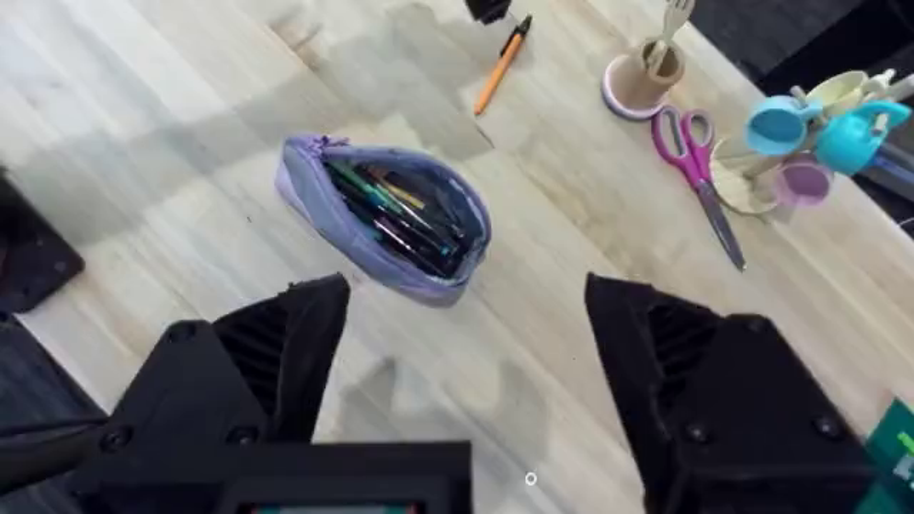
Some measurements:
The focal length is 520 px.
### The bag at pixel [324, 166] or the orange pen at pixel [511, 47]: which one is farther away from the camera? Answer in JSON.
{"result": "orange pen"}

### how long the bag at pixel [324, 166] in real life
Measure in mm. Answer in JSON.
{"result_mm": 208}

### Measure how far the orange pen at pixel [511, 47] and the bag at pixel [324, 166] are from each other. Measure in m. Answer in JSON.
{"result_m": 0.272}

